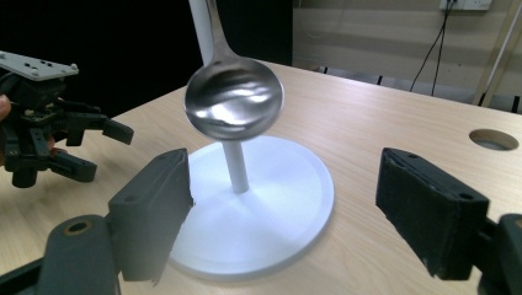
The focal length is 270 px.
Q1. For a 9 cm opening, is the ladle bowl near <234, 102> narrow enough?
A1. yes

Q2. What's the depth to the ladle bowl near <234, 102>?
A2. approx. 183 mm

